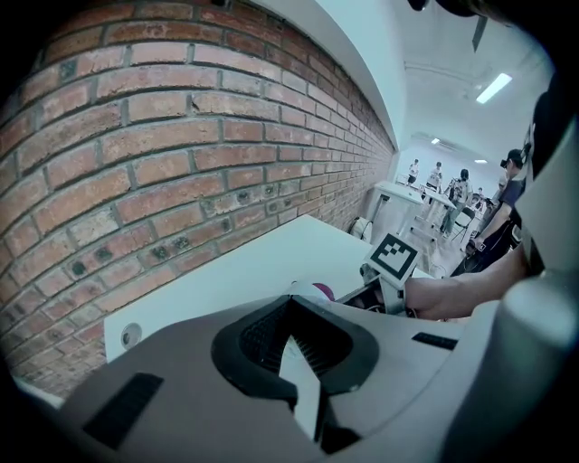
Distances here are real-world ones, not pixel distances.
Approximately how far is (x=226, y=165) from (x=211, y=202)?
0.309ft

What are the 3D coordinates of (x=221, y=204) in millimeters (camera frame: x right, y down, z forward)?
(-169, -65, 322)

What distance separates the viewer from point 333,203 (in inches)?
33.59

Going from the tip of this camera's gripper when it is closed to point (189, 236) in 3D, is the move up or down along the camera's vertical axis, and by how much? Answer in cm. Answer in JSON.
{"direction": "up", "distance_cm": 3.9}

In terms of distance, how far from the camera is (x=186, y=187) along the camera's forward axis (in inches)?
9.61

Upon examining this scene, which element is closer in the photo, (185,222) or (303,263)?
(185,222)

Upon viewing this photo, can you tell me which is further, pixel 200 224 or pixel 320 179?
pixel 320 179

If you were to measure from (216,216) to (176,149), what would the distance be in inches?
7.07

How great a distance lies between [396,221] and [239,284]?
2.06 metres

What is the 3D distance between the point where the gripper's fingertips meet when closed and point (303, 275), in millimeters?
254

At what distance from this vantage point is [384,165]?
208.9 centimetres

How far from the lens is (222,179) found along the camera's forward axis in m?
0.30

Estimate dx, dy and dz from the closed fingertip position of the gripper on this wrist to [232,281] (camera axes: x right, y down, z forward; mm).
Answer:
(-147, 76, 209)

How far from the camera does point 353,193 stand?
3.703 ft

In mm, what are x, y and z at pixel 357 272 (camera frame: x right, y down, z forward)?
(206, 125, 368)

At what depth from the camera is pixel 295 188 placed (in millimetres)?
514

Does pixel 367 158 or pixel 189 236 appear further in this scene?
pixel 367 158

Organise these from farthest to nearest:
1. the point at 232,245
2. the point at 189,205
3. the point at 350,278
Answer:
the point at 232,245
the point at 350,278
the point at 189,205

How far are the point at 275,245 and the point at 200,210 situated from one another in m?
0.25

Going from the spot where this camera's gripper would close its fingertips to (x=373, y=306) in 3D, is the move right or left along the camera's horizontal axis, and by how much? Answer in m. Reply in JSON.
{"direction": "right", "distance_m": 0.112}

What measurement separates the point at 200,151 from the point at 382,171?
2689 mm

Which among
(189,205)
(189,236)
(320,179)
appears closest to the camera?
(189,205)

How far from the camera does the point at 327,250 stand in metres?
0.44

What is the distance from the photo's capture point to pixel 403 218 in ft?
4.89

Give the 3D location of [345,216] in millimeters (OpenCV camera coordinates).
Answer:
(518, -126, 1183)

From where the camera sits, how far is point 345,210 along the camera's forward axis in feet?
3.69

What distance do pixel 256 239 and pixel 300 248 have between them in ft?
0.51
